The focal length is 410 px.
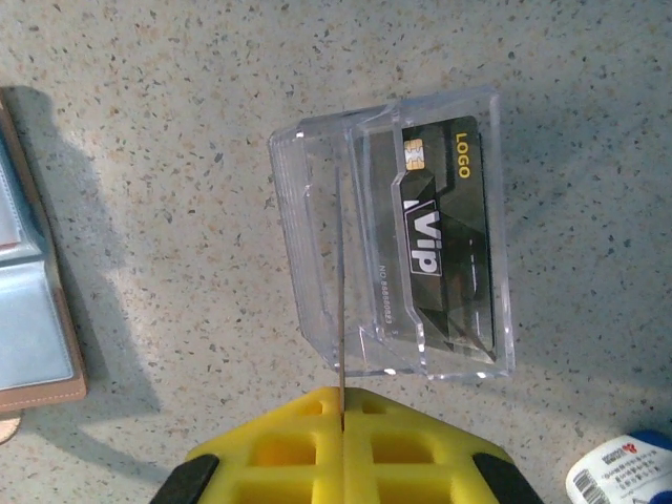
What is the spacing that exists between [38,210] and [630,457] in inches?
12.73

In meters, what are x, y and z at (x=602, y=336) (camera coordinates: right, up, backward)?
(0.141, -0.043, -0.216)

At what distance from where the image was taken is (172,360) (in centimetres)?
21.7

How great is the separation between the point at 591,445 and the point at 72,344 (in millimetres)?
285

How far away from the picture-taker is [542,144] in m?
0.195

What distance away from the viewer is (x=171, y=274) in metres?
0.207

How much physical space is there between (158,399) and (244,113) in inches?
6.17

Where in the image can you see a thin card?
(445,242)

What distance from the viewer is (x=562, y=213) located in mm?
202

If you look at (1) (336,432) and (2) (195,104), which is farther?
(2) (195,104)

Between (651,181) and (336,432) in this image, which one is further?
(651,181)

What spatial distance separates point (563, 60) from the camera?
18.7 centimetres

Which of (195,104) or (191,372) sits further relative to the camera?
(191,372)

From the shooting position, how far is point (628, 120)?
7.58 inches

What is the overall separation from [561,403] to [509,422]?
3.0 centimetres

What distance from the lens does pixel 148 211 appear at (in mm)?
200

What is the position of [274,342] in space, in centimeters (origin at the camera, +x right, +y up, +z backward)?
(-3.3, -4.5, -21.5)

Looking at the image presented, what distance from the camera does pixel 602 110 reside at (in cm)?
19.1
